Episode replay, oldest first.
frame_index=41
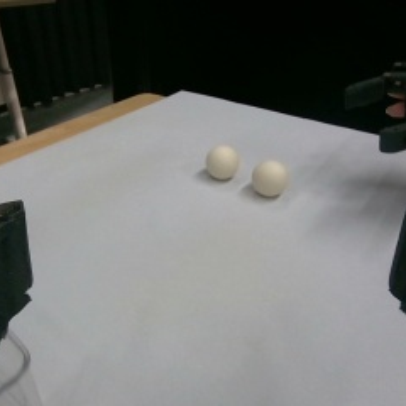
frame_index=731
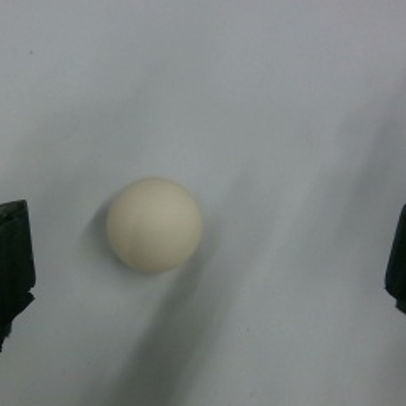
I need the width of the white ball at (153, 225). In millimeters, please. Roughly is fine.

39 mm

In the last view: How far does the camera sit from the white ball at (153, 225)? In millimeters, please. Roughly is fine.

138 mm

